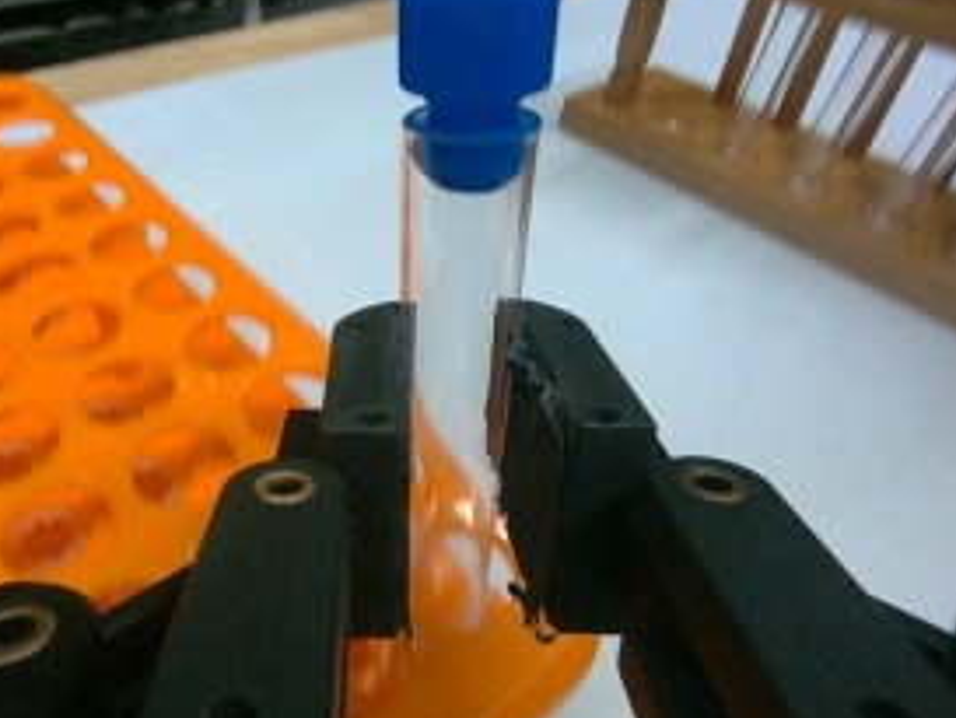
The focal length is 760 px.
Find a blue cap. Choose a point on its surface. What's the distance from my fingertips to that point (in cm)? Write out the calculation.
Where the fingertips would meet: at (446, 395), depth ≈ 11.4 cm
Blue cap: at (478, 8), depth ≈ 6.0 cm
Ahead = object depth − fingertip depth = 6.0 − 11.4 = -5.4 cm
Right of the fingertips ≈ -0.2 cm
Down from the fingertips ≈ -3.4 cm
Straight-line distance = √(ahead² + right² + down²) = √((-5.4)² + (-0.2)² + (-3.4)²) = 6.4 cm
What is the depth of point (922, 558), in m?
0.182
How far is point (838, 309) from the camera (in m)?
0.254
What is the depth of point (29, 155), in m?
0.210
